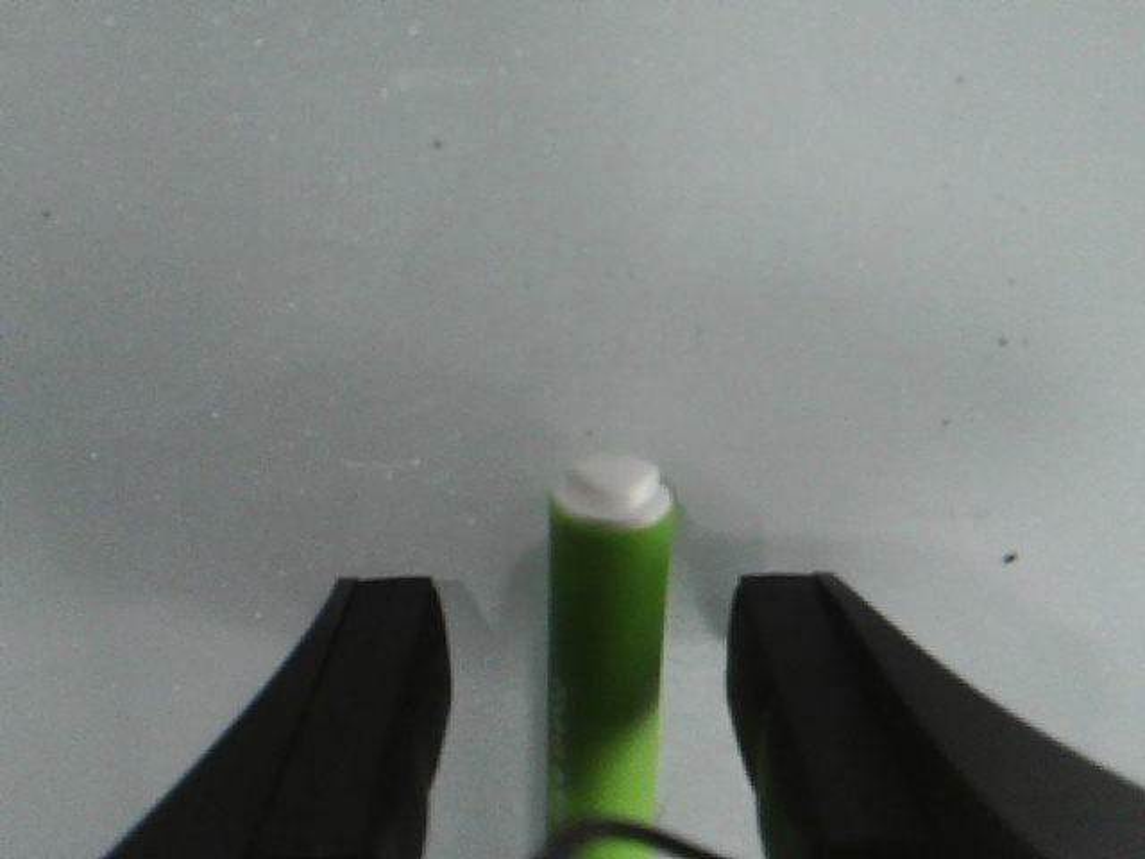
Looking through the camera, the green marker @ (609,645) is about five inches away.
